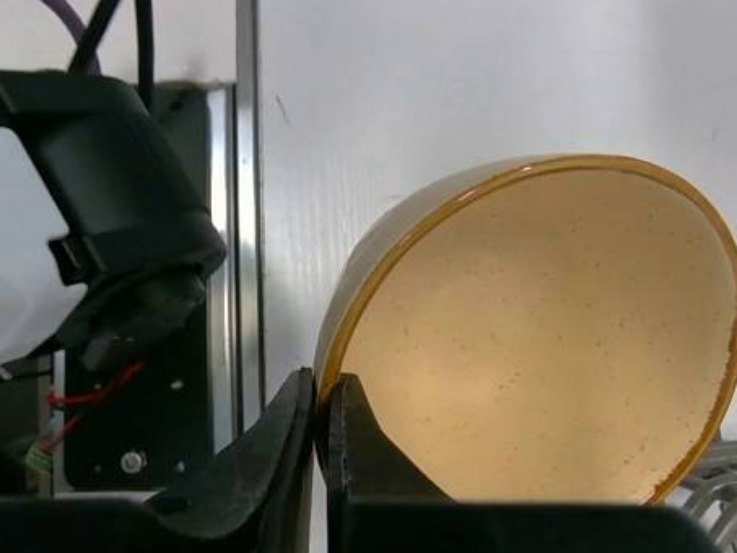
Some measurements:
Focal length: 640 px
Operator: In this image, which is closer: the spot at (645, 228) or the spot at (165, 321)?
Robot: spot at (645, 228)
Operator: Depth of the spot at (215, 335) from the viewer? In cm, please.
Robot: 31.7
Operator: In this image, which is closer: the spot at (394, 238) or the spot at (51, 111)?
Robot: spot at (394, 238)
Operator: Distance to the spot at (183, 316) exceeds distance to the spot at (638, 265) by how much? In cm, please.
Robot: 7.4
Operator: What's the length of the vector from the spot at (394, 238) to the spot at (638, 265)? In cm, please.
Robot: 6.8
